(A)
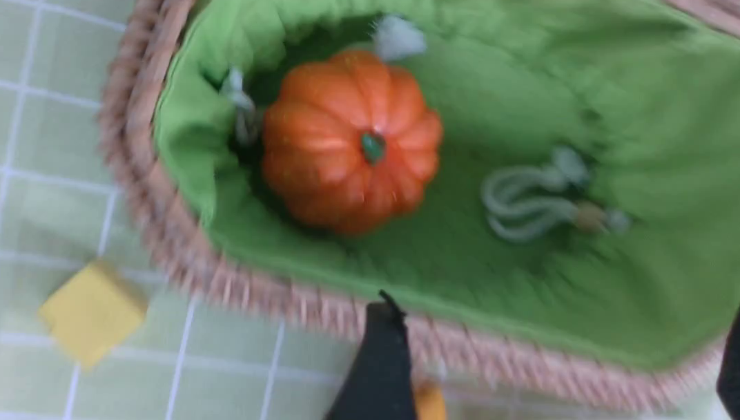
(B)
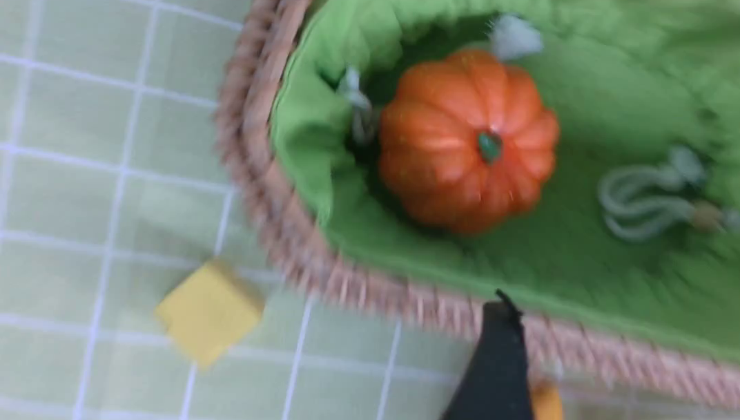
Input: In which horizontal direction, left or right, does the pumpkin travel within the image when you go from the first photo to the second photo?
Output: Right
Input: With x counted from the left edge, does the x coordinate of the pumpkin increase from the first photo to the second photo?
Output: Yes
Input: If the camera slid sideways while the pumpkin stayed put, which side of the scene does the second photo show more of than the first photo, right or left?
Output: Left
